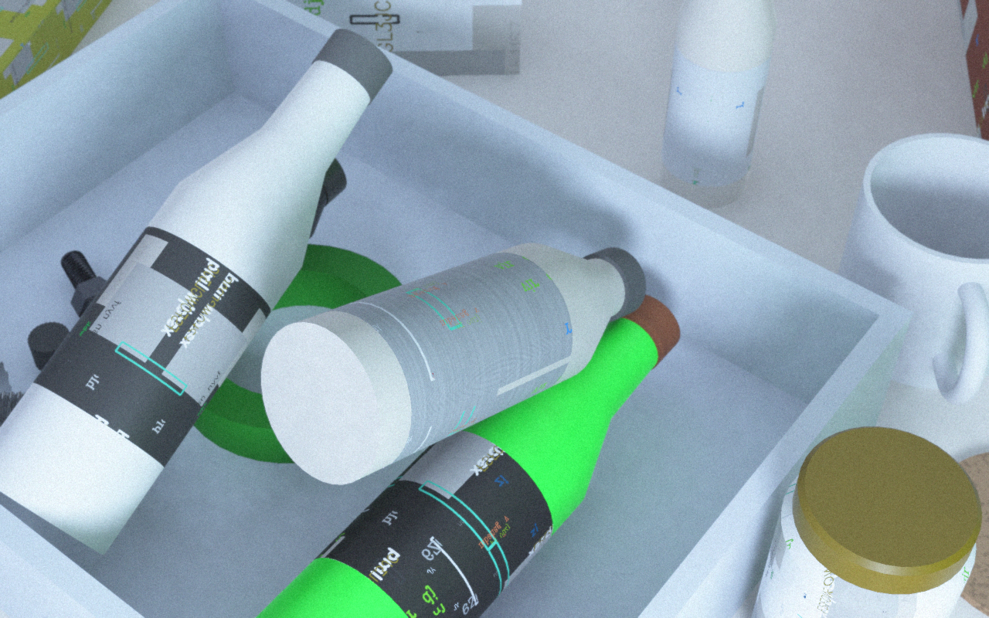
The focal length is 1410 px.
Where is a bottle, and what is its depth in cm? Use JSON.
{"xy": [181, 308], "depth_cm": 53.8}
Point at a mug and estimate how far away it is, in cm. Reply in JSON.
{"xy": [918, 277], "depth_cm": 60.3}
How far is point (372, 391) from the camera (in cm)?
46.0
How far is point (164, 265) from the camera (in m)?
0.542
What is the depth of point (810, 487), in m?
0.466
